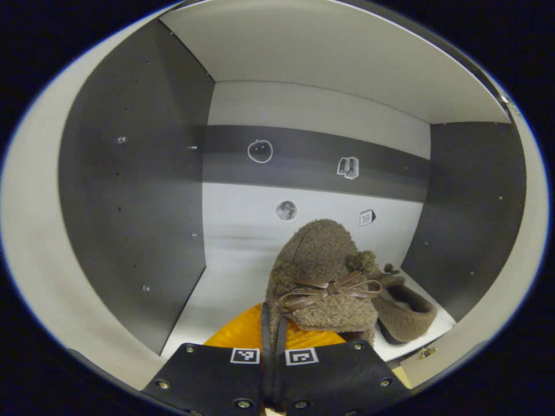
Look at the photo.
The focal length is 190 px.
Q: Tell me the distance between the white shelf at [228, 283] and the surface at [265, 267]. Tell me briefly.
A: About 9.2 centimetres apart.
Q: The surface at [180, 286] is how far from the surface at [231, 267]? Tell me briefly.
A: 16.2 centimetres
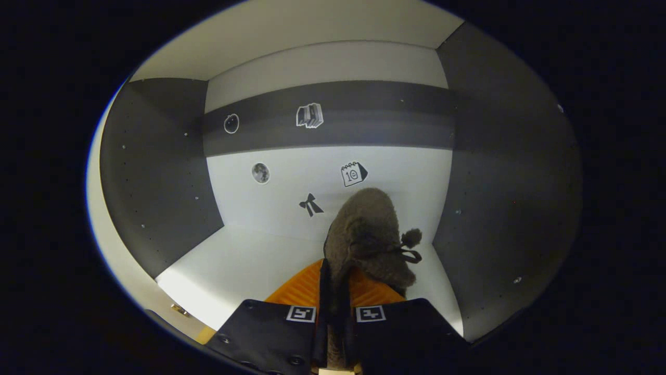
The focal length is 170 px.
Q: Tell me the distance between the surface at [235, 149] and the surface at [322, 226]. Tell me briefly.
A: About 24.2 centimetres apart.
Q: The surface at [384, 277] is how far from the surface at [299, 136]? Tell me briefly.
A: 24.5 centimetres
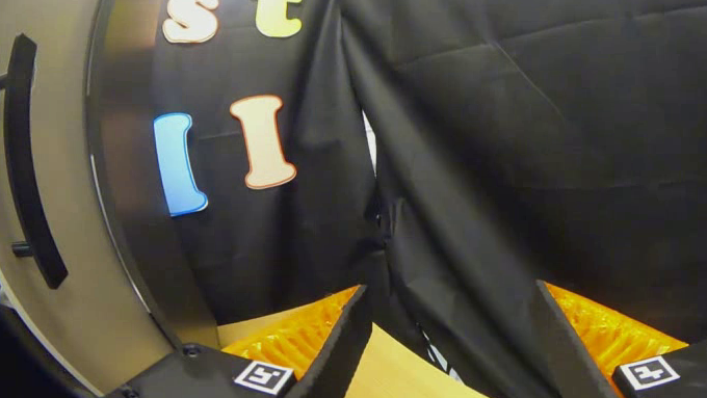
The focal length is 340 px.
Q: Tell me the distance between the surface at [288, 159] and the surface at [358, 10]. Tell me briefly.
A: About 61.2 centimetres apart.
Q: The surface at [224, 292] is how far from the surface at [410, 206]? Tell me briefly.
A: 64.7 centimetres
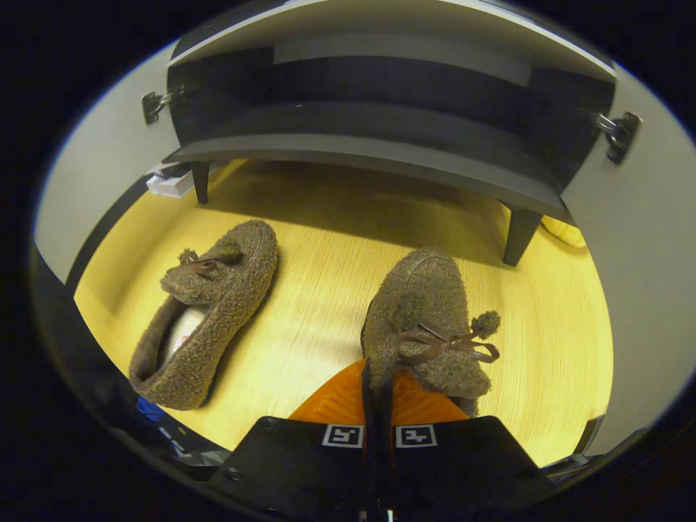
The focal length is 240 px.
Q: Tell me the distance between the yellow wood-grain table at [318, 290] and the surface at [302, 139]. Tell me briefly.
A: About 16.7 centimetres apart.
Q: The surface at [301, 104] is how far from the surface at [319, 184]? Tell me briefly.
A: 17.9 centimetres
